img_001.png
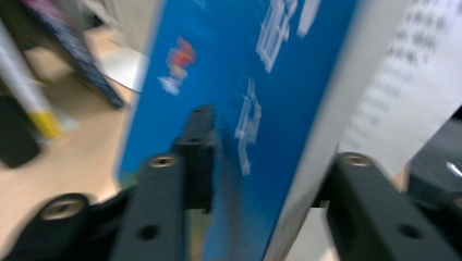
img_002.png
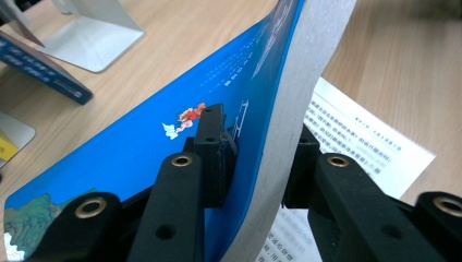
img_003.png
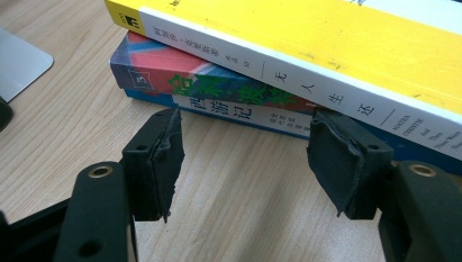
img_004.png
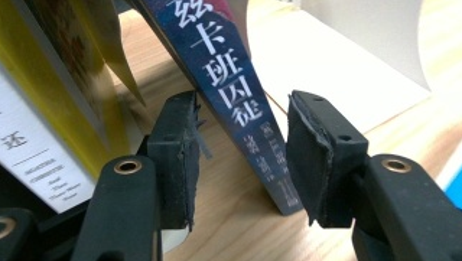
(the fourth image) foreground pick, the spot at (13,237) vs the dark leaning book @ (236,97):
the spot at (13,237)
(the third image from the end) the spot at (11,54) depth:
0.183 metres
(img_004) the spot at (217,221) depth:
0.163 metres
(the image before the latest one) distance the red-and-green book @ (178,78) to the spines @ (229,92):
0.024 metres
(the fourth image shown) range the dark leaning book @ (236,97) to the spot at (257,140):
0.023 metres
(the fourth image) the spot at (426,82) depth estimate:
0.201 metres
